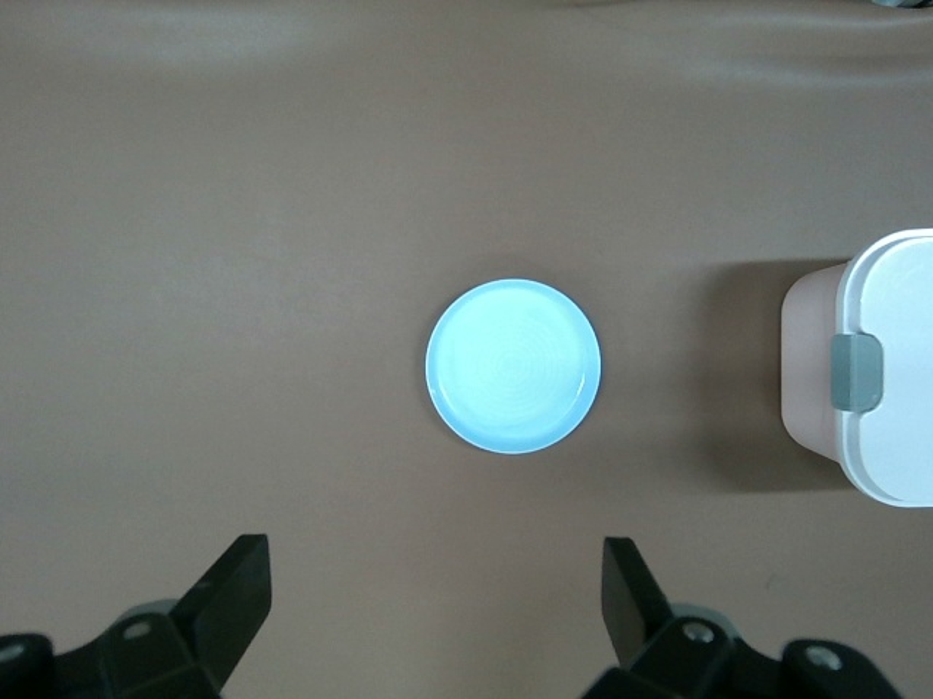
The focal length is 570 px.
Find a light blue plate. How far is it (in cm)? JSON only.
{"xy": [513, 364], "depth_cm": 61.3}
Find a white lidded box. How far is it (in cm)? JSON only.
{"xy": [889, 437], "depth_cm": 47.4}
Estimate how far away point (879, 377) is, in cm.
47.0
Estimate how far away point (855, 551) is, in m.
0.643
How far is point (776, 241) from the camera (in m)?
0.620
